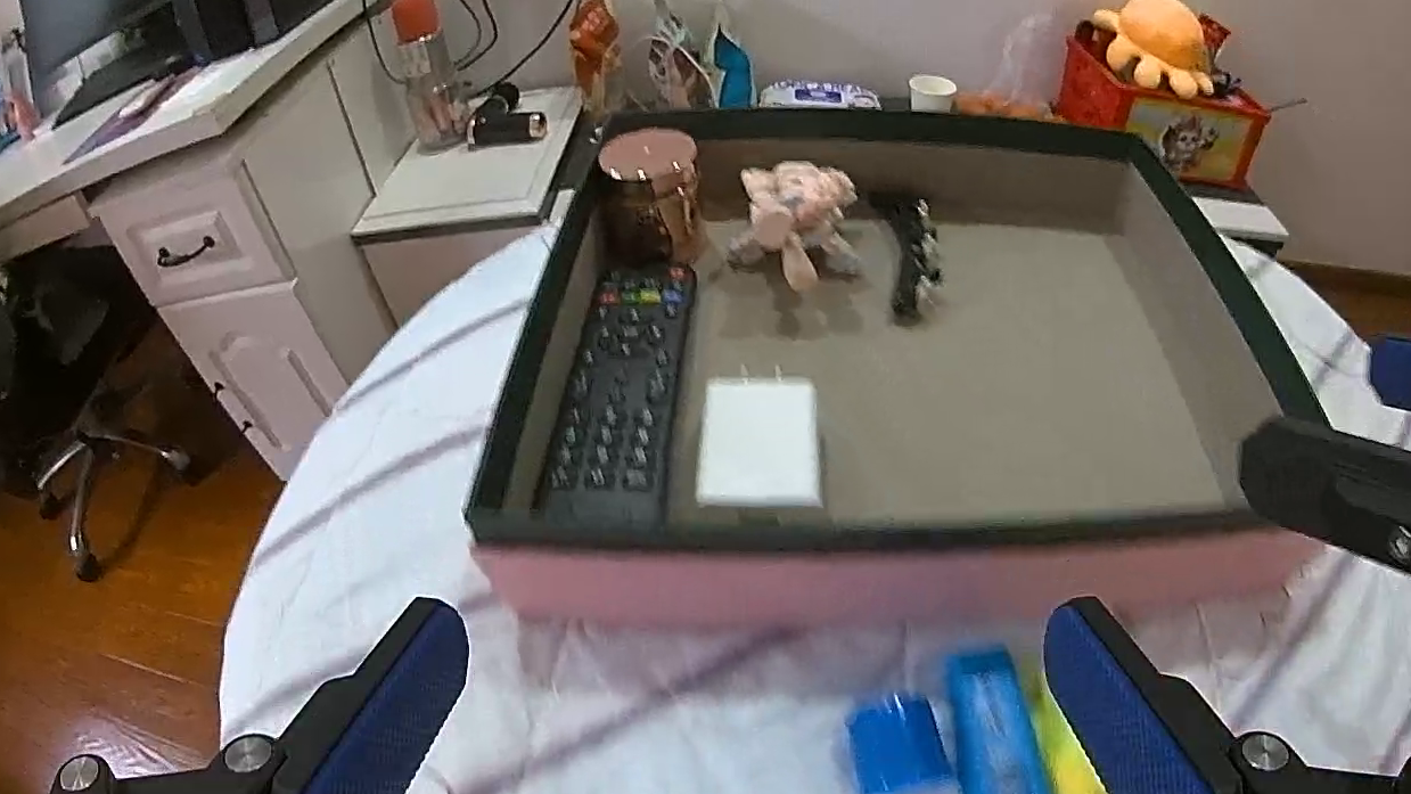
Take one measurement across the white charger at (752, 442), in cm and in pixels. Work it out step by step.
Real size ≈ 3.9 cm
Edge pixels: (699, 442), (820, 442)
Size in pixels = 820 - 699 = 121 px
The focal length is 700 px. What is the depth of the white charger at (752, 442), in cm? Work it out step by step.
Distance = focal length · real size / size in pixels = 700 · 3.9 / 121 = 22.6 cm
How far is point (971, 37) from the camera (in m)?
1.02
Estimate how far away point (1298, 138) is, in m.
1.10
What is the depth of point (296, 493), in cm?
24.7
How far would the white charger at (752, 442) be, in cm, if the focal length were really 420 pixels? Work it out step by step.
Distance = focal length · real size / size in pixels = 420 · 3.9 / 121 = 13.5 cm
